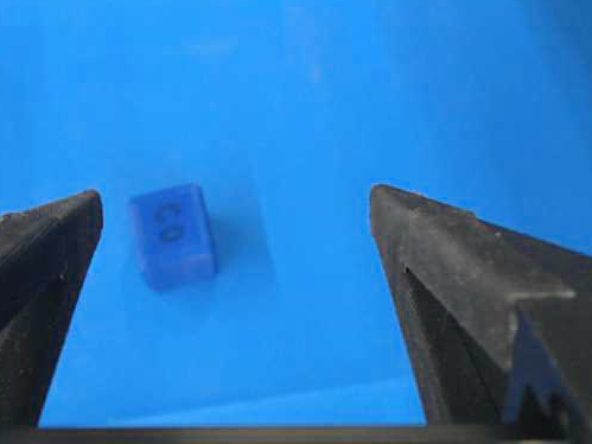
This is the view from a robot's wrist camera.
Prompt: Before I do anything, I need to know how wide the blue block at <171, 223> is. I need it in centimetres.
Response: Around 3.7 cm

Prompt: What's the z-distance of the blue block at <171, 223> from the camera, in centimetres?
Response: Around 39.0 cm

